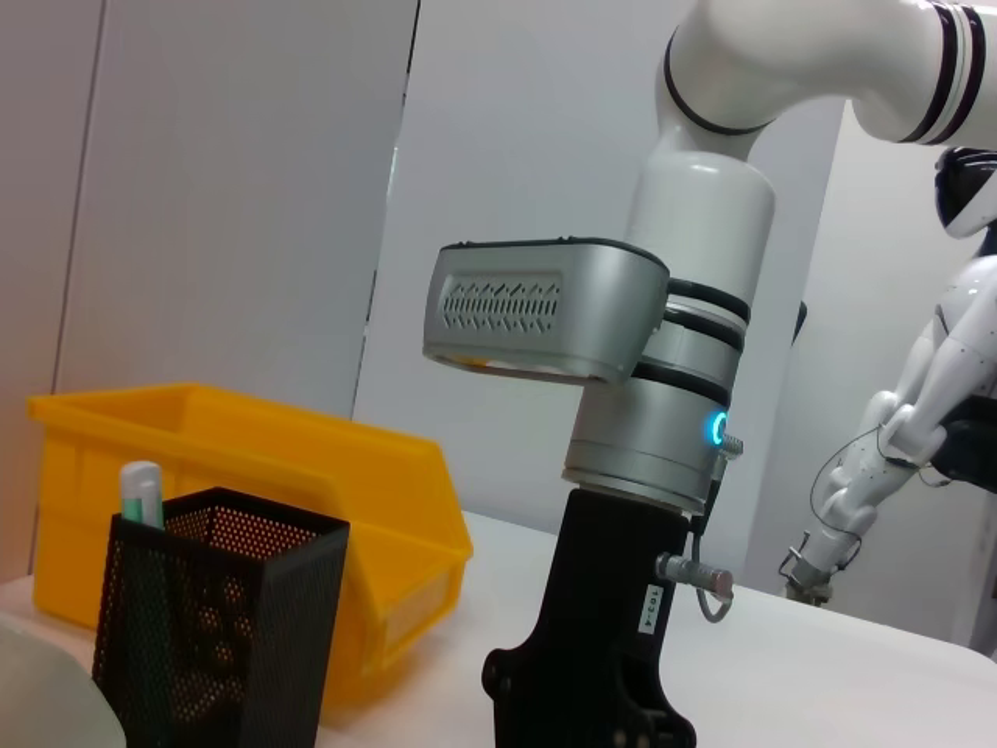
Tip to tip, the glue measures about 2.5 cm.
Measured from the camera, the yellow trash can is 45.1 cm away.
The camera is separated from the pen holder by 36.3 cm.
